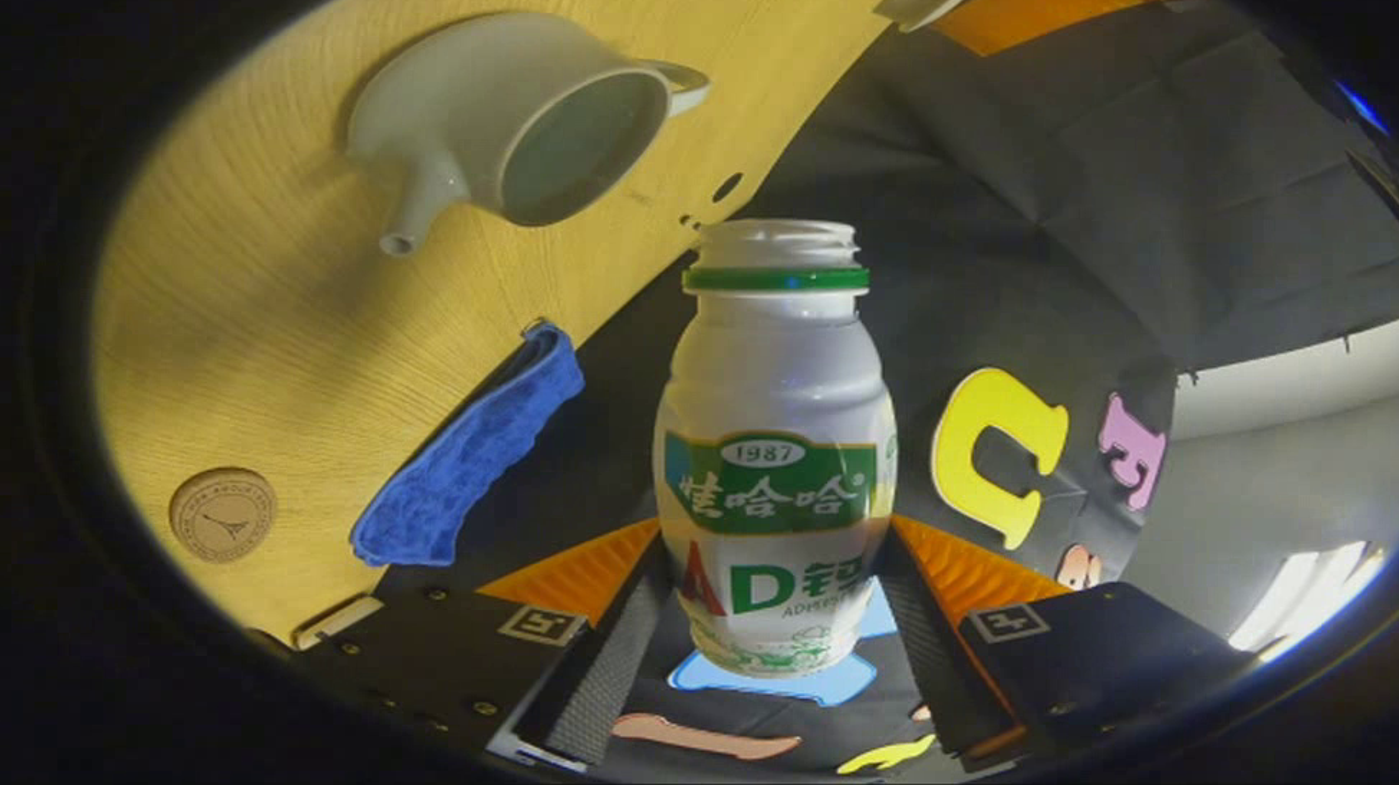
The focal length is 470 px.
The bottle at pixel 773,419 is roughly 6 centimeters across.
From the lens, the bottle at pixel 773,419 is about 9 centimeters away.
